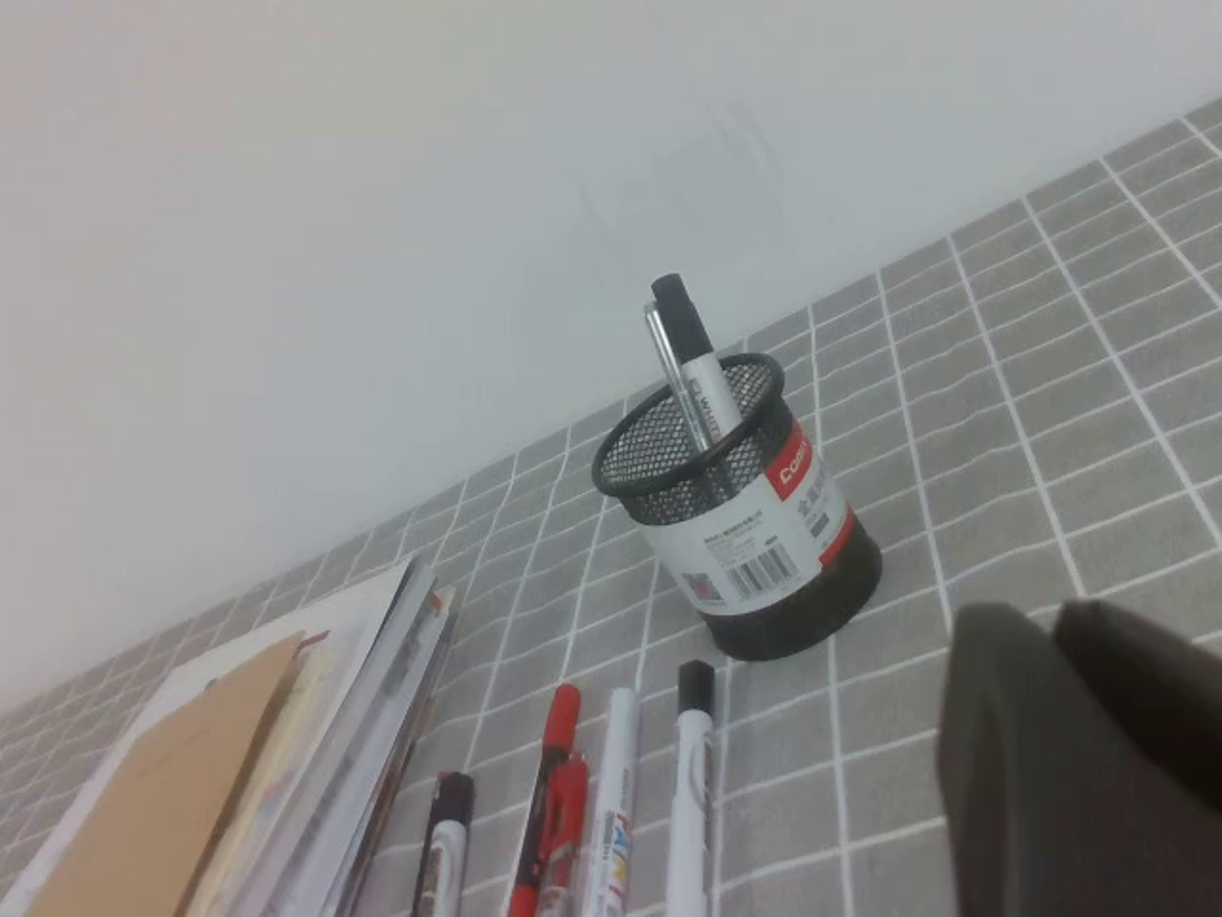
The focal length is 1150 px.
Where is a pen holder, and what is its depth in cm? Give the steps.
Location: (736, 507)
Edge pixels: (659, 558), (824, 470)
Size in the image = √((824 − 659)² + (558 − 470)²) = 187 px
True size ≈ 7.5 cm
Depth = focal length × true size ÷ size in the image = 1150 × 7.5 ÷ 187 = 46.1 cm
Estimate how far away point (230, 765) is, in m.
0.534
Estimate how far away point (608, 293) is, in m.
0.802
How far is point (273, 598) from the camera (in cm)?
93.3
